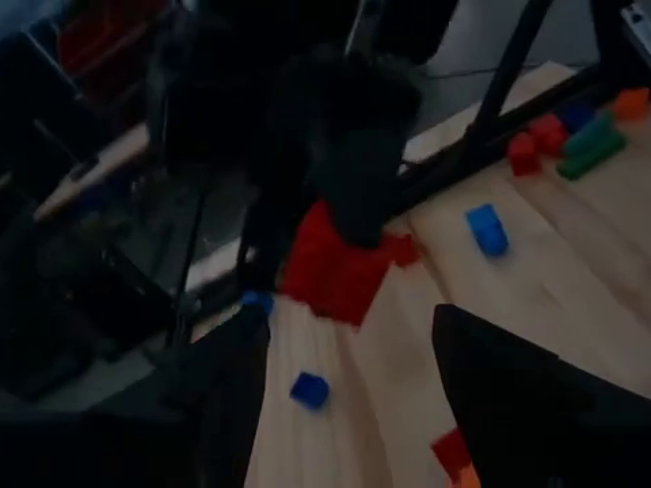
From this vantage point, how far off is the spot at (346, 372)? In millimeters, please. The range from the camera to the spot at (346, 372) is 494 mm.
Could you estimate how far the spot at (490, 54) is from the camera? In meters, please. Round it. The distance between the lens and the spot at (490, 54) is 2.71 m.
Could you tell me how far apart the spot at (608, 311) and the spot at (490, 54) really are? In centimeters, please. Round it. The 3D distance between the spot at (608, 311) and the spot at (490, 54) comes to 273 cm.
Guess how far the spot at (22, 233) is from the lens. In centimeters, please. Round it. Relative to the camera, the spot at (22, 233) sits at a depth of 312 cm.
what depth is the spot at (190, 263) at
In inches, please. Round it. Looking through the camera, the spot at (190, 263) is about 116 in away.
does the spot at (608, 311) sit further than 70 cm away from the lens No
